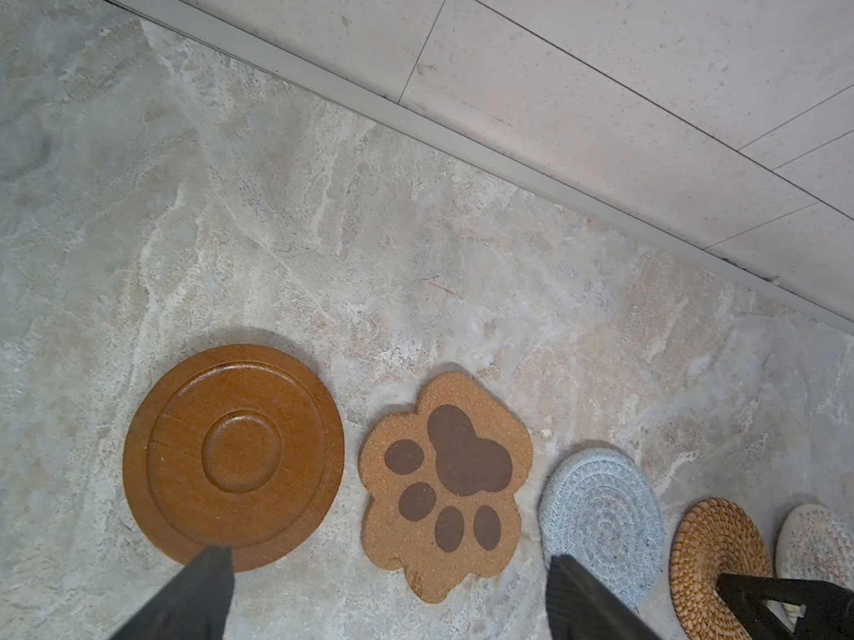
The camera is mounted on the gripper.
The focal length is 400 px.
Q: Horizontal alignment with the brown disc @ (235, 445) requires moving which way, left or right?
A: left
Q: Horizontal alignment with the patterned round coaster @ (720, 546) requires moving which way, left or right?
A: right
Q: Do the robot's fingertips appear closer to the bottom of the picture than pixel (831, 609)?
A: no
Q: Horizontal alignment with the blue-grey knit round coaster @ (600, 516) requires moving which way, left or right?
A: right
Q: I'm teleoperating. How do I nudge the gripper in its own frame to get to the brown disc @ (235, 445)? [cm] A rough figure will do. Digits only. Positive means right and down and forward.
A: -9, 6, 10
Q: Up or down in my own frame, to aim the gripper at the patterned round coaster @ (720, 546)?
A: down
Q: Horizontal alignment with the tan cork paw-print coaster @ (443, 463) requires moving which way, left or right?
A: right
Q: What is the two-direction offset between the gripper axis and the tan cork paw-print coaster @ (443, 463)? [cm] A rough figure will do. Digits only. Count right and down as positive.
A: 3, 10
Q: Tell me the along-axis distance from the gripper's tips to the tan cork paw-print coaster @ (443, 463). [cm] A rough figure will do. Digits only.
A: 13
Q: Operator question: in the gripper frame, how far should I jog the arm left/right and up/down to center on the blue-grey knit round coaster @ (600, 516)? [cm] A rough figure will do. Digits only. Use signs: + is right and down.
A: 15, 15
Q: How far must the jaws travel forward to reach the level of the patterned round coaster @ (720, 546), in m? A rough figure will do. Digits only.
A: 0.15
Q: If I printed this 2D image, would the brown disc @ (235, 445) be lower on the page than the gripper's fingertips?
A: no
